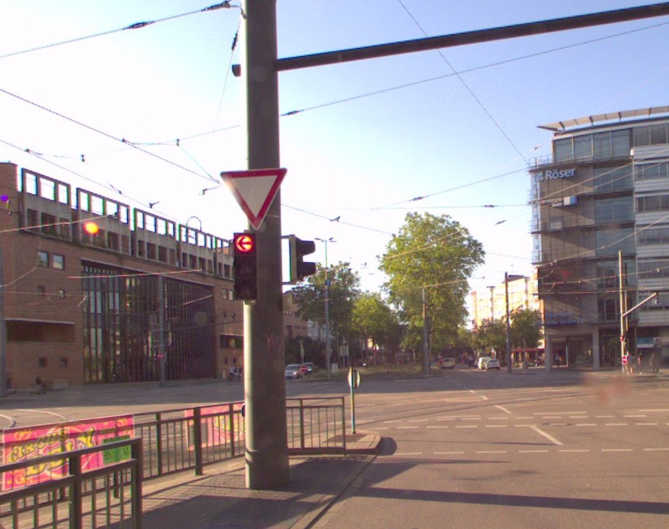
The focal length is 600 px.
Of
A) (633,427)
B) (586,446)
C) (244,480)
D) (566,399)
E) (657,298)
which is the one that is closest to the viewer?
(244,480)

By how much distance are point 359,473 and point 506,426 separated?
6.06 m

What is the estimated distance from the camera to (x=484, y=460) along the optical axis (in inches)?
340

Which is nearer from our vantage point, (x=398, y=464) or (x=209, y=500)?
(x=209, y=500)

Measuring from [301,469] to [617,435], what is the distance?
623 centimetres

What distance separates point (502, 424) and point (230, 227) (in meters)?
8.45

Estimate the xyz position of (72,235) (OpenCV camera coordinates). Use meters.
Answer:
(-25.57, -2.36, 70.04)

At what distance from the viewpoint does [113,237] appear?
7552cm

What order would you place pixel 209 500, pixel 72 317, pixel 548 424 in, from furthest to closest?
pixel 72 317, pixel 548 424, pixel 209 500

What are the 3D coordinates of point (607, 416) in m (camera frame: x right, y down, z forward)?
(6.96, 3.75, 14.10)

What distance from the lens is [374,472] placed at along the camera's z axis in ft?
27.0

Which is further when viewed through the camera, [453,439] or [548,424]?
[548,424]

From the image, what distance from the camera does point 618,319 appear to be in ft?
184

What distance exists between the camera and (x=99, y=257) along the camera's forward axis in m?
71.2

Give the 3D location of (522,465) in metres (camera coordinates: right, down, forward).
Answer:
(2.70, 2.82, 8.10)

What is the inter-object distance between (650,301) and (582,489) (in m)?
55.9

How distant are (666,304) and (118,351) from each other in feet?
187

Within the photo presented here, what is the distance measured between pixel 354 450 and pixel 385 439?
6.11 ft

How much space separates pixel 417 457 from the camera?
30.2 ft

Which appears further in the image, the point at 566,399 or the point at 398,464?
the point at 566,399

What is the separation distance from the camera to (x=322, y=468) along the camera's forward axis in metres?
8.63

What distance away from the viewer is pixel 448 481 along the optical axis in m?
7.41

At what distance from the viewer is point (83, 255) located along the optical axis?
6928 centimetres
